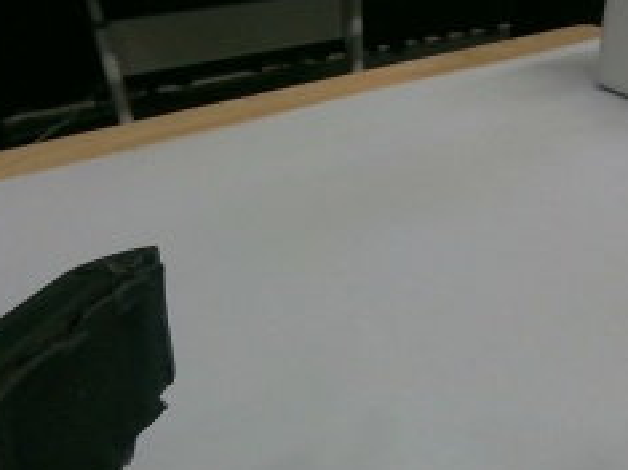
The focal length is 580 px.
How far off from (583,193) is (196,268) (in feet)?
0.760

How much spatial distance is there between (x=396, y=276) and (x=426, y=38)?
100.62 inches

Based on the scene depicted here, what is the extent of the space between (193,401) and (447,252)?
146 millimetres

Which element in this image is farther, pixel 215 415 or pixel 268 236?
pixel 268 236

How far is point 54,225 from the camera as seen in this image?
0.348 meters

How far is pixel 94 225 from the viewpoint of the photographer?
0.345 m

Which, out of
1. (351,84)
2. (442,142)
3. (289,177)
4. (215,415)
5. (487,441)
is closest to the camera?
(487,441)

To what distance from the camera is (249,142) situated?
1.392ft

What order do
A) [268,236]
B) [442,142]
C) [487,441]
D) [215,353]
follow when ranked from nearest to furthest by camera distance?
[487,441]
[215,353]
[268,236]
[442,142]

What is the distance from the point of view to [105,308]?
7.8cm

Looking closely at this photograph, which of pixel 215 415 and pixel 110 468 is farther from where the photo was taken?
pixel 215 415

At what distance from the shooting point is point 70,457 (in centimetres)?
7.1

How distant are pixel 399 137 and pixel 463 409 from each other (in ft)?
0.811

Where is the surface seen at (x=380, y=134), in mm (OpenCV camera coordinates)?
(50, -73, 424)

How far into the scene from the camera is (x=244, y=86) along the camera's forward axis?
2202 millimetres

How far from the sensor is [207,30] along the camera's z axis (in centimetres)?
176.1

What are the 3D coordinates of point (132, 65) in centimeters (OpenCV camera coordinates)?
(-50.3, -47.9, 173.7)

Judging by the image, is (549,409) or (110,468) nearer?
(110,468)

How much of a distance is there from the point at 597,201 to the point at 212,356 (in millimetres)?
238

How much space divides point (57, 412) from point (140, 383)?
0.017m

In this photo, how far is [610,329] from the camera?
241 millimetres

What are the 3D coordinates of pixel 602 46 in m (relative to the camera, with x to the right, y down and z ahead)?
(0.242, -0.159, 0.459)

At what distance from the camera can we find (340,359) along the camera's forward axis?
0.793 ft
